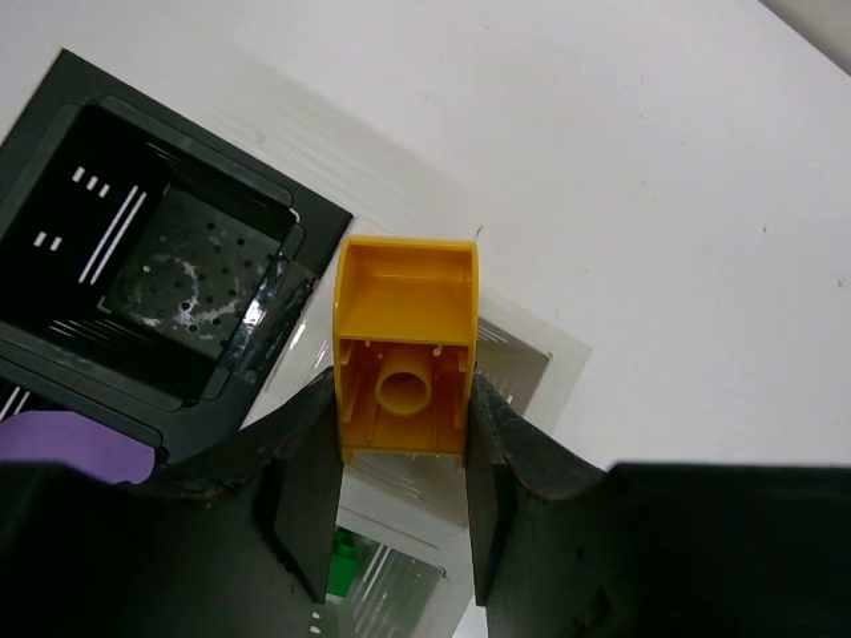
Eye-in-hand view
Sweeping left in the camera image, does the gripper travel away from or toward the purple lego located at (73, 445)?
Toward.

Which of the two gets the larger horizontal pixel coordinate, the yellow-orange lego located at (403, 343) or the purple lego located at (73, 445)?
The yellow-orange lego.

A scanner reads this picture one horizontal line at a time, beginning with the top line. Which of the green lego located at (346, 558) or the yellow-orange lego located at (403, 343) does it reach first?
The yellow-orange lego.

